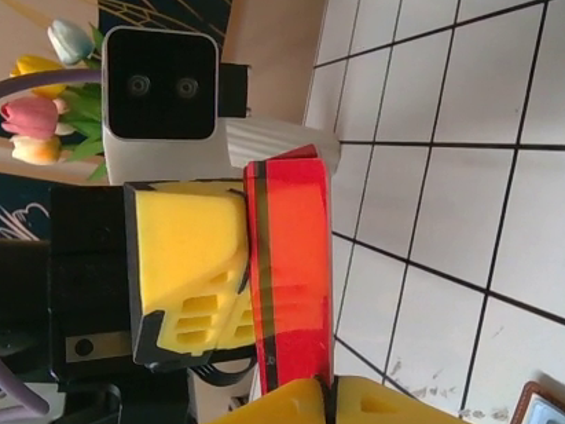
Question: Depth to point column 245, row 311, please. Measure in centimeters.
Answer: Its depth is about 16.5 centimeters.

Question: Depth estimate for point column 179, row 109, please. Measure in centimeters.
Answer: Roughly 21.6 centimeters from the viewpoint.

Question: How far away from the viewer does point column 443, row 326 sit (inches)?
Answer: Roughly 15.7 inches.

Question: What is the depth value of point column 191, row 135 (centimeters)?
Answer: About 22.0 centimeters from the camera.

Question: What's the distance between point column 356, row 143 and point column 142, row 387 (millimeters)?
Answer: It's about 363 millimeters.

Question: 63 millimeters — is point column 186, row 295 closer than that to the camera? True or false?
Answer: False

